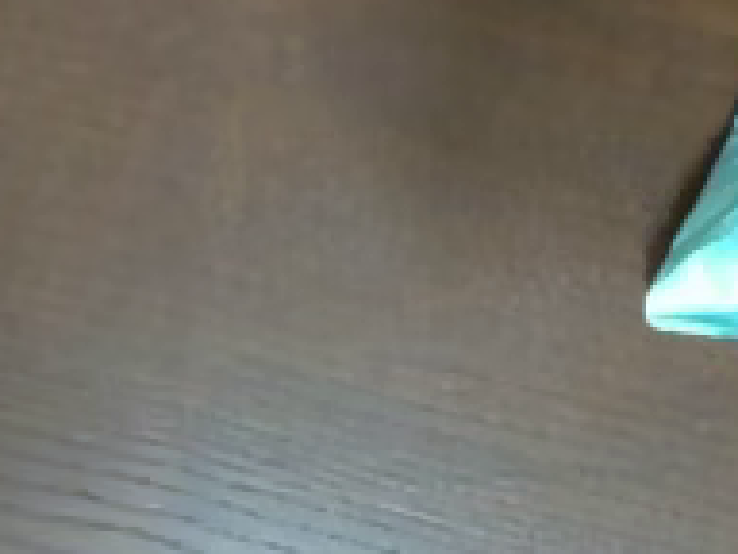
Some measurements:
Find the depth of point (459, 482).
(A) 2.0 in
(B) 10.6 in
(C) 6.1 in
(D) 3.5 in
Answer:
(B)
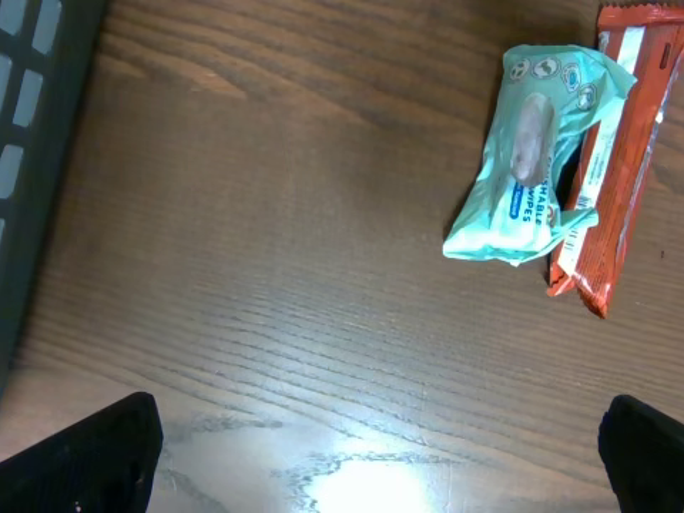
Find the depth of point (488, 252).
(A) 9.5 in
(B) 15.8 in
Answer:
(A)
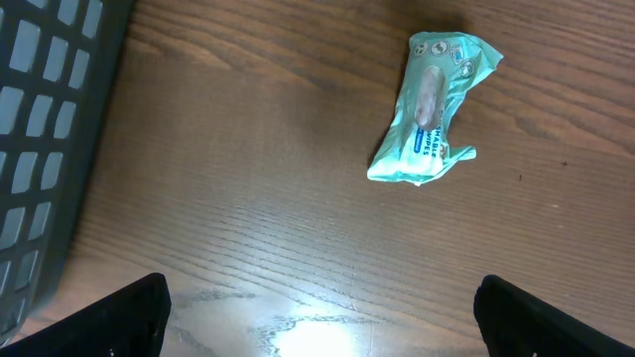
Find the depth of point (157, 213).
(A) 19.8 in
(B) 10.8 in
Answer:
(B)
